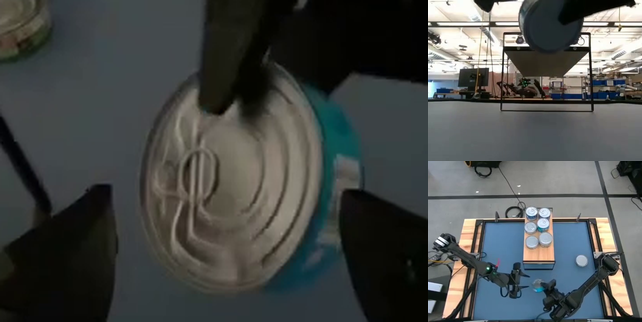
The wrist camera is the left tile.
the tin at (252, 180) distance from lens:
17.0 cm
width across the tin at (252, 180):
8.4 cm
